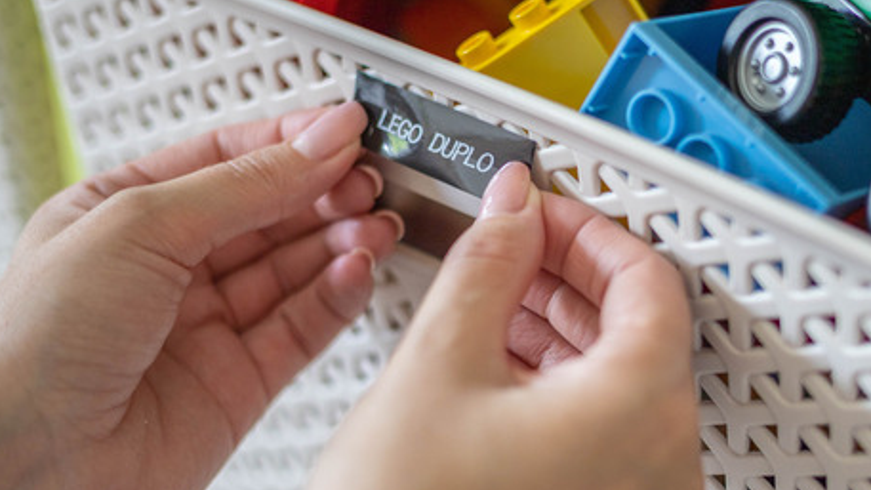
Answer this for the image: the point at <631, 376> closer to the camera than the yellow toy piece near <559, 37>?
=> Yes
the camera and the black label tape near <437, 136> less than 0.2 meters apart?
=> No
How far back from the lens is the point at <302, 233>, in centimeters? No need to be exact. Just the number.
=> 50
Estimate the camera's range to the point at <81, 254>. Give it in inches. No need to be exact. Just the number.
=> 17
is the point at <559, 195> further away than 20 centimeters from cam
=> Yes
